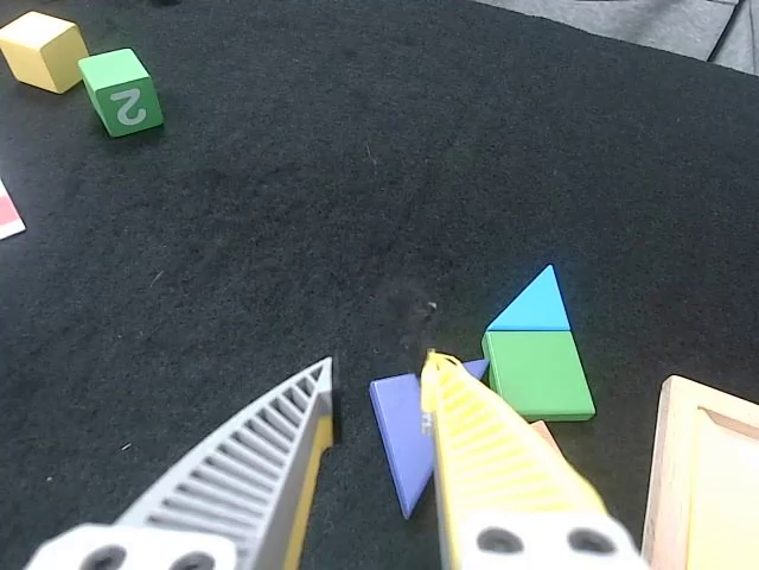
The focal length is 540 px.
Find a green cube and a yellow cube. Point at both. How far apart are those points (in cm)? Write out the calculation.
Green cube: pixel (122, 106), depth ≈ 26.2 cm
Yellow cube: pixel (44, 50), depth ≈ 26.6 cm
Difference across the image ≈ 5.1 cm
Depth difference = 26.6 − 26.2 = 0.4 cm
Straight-line distance = √(difference across the image² + depth difference²) = √(5.1² + 0.4²) = 5.1 cm
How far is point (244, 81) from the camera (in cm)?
30.4
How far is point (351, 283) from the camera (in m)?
0.23
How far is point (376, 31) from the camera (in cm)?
34.6
